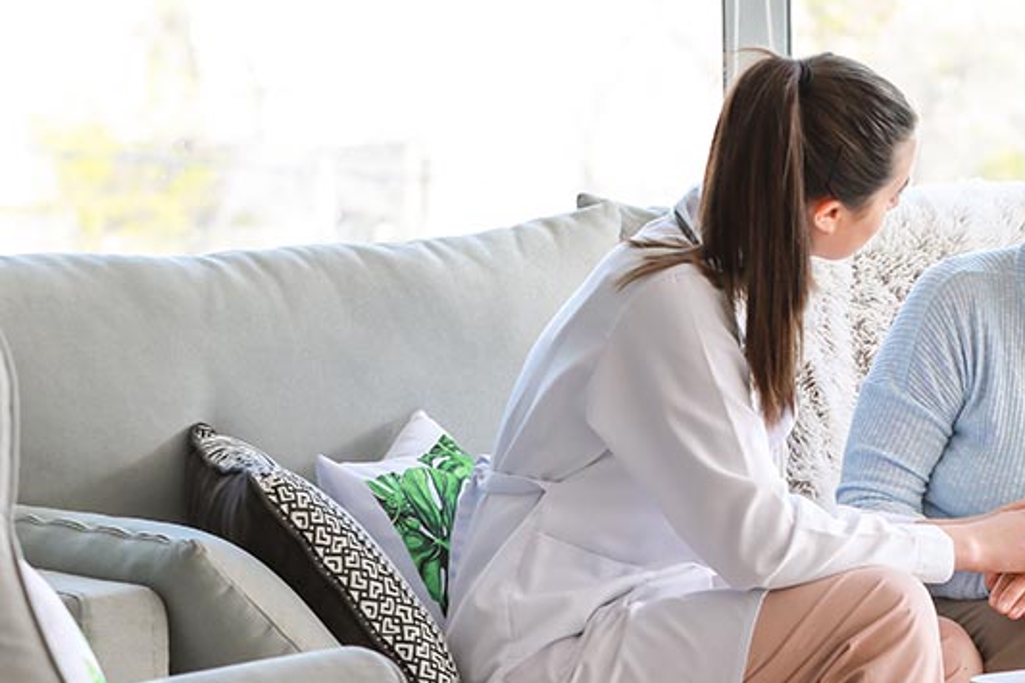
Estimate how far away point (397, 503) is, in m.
5.465
